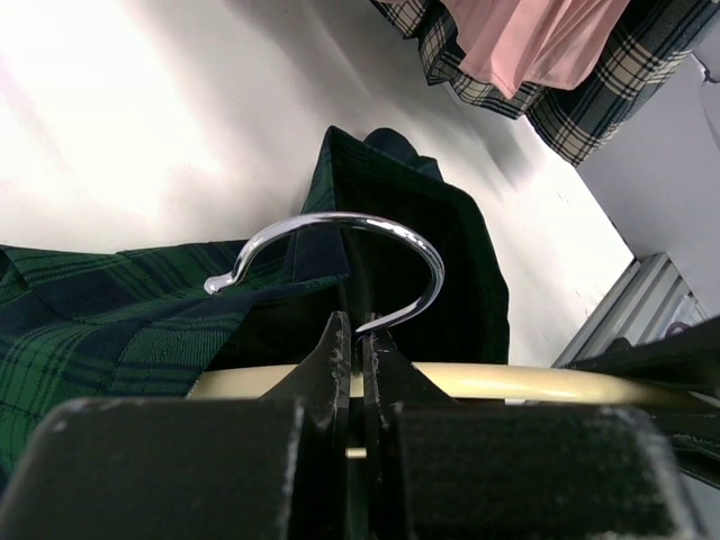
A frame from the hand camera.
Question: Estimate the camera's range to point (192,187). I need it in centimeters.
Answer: 35.1 cm

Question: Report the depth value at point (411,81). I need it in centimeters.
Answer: 52.1 cm

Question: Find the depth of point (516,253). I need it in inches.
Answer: 20.3 in

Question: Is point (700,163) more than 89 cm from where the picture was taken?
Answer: No

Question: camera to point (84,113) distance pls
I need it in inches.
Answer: 13.0 in

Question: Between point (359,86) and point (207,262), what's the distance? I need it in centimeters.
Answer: 27.8 cm

